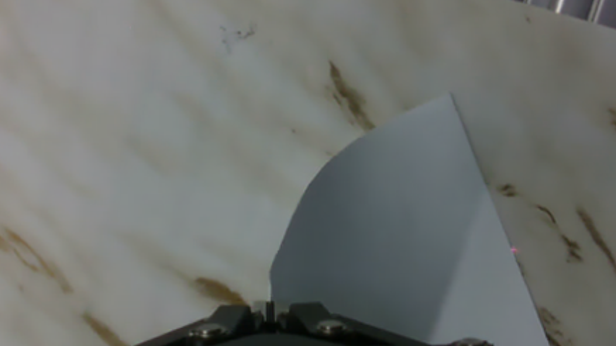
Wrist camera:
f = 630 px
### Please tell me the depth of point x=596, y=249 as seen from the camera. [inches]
Relative to the camera, point x=596, y=249 sits at a depth of 15.6 in.

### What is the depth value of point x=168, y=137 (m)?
The camera is separated from point x=168, y=137 by 0.380 m.

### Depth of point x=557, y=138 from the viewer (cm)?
The camera is separated from point x=557, y=138 by 38.4 cm.

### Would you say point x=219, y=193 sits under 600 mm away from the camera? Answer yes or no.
Yes.

